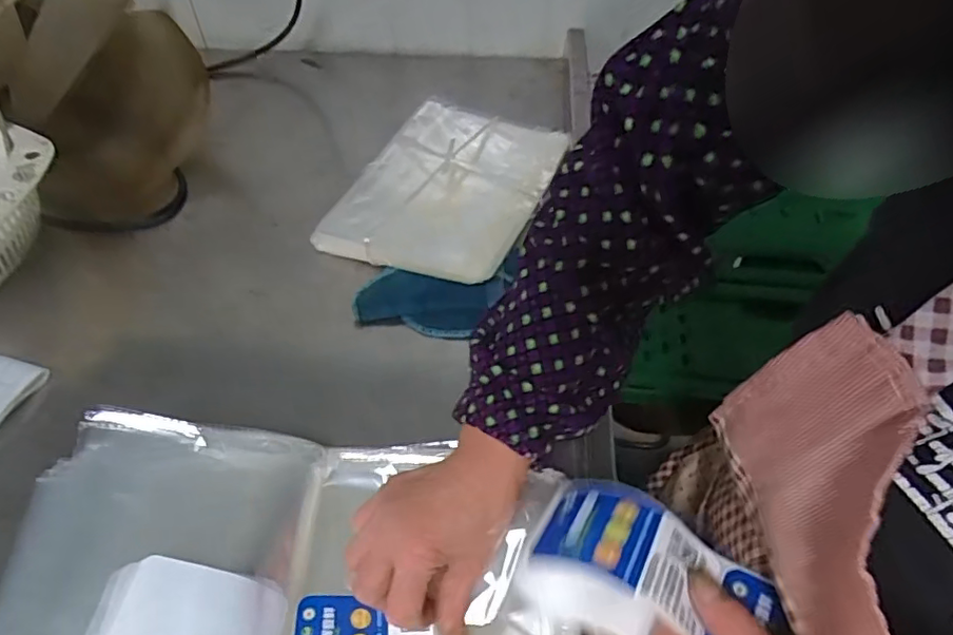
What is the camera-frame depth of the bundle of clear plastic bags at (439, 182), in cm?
62.8
